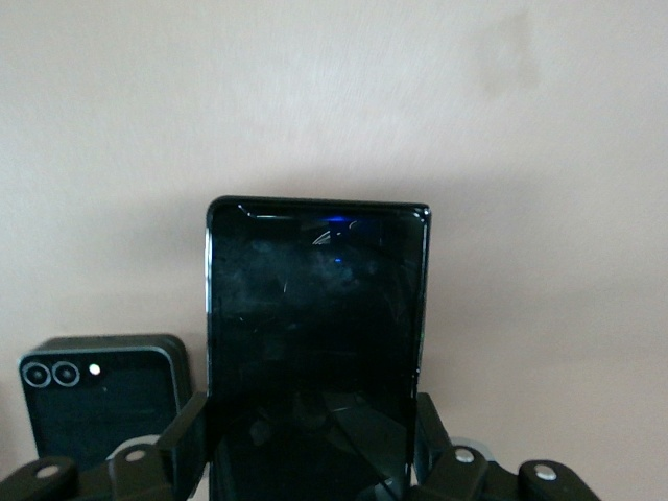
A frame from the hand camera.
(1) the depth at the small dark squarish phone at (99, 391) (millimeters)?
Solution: Roughly 186 millimeters
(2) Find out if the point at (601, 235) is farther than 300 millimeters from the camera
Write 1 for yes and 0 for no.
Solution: 0
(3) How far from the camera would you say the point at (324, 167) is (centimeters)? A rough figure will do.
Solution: Roughly 18 centimeters
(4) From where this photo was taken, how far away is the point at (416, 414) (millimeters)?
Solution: Roughly 137 millimeters
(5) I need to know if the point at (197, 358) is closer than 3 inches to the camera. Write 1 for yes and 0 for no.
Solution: 0
